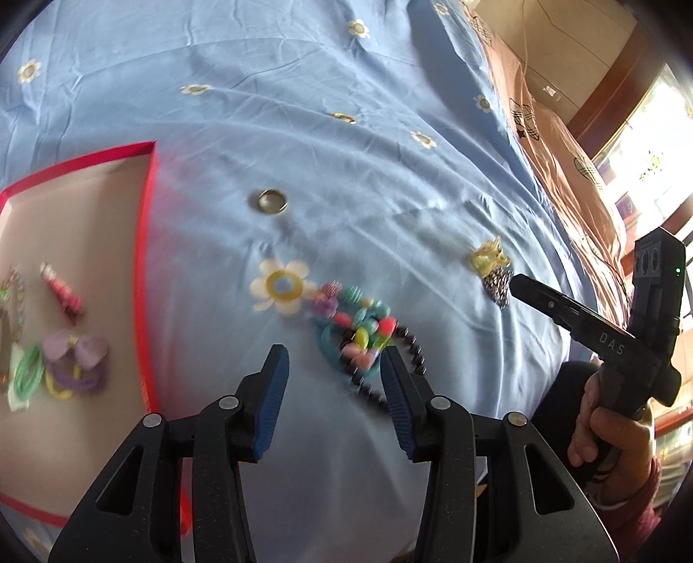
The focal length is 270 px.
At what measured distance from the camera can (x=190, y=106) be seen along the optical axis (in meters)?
0.229

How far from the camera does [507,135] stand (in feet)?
1.455

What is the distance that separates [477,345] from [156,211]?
10.97 inches

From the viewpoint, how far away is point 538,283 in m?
0.157

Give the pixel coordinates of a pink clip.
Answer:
(62, 295)

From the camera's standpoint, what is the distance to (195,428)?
0.065 metres

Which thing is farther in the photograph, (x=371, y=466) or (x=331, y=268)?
(x=331, y=268)

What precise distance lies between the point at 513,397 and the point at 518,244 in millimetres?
209

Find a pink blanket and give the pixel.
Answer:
(563,143)

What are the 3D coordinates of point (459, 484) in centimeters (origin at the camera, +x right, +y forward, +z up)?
(2.9, 4.4, -4.6)

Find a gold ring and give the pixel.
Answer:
(272,202)

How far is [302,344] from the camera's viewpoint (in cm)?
15.8

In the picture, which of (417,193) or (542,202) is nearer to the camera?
(417,193)

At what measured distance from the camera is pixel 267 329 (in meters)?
0.157

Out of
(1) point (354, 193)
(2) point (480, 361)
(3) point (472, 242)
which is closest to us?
(2) point (480, 361)

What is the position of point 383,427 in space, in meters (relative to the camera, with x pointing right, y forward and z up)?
(0.029, 0.140, -0.085)

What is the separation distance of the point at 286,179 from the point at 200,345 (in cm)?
15.7

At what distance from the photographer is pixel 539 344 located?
0.221 m

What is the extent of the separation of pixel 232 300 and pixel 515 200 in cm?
54.8

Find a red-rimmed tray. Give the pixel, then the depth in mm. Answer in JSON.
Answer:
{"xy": [139, 243], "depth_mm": 134}

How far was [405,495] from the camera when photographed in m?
0.119
